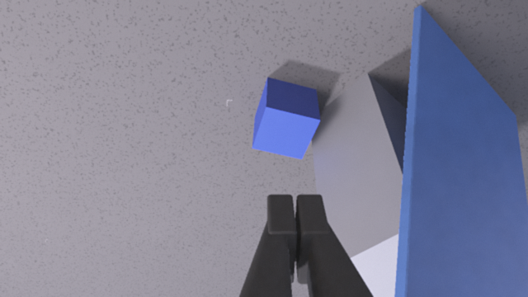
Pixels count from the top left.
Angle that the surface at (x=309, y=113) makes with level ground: 89 deg
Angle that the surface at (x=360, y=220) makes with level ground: 90 deg
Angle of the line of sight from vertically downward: 42 deg
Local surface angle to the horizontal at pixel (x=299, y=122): 0 deg
